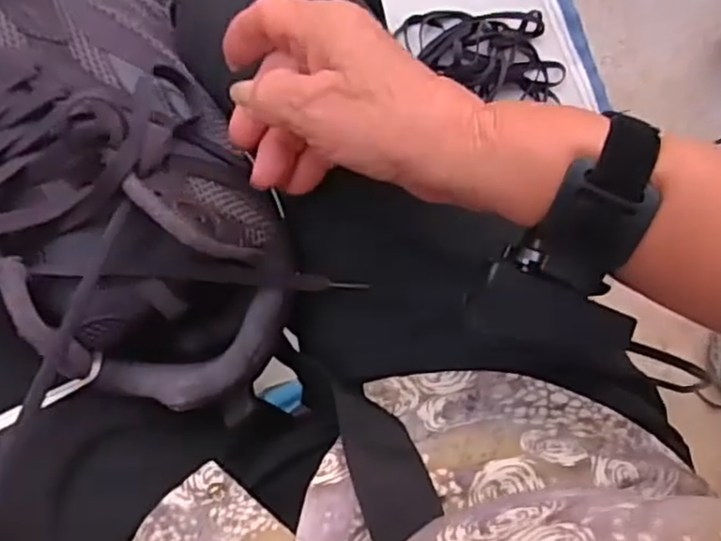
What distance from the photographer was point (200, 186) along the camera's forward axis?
0.33 meters

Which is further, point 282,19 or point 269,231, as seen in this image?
point 269,231

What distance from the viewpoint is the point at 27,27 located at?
0.34m

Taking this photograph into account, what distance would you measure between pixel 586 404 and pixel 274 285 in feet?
0.54

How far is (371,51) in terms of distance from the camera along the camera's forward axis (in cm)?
26.5

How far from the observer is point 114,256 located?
12.63 inches

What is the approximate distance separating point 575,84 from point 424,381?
1.798 ft

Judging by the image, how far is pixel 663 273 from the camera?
267 millimetres

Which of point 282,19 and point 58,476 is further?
point 58,476

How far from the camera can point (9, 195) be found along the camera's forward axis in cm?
31.6

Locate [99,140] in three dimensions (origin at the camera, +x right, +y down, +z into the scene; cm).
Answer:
(-10.9, -5.4, 31.0)

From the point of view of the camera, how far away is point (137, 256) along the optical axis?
325mm

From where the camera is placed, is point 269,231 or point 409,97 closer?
point 409,97

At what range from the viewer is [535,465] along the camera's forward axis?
0.936ft

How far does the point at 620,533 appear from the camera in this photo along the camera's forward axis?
19.2cm

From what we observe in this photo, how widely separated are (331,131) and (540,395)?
0.537 feet

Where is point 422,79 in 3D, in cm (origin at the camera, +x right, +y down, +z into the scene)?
(2.5, -7.2, 26.6)

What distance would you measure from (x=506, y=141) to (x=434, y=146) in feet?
0.09

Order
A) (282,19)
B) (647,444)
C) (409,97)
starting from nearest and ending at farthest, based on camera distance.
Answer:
(409,97)
(282,19)
(647,444)

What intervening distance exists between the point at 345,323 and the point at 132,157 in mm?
122

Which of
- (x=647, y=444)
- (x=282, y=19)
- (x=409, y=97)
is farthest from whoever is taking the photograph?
(x=647, y=444)

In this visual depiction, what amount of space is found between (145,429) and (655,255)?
0.850 feet

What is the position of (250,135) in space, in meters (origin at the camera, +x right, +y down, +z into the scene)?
(-0.049, -0.061, 0.329)
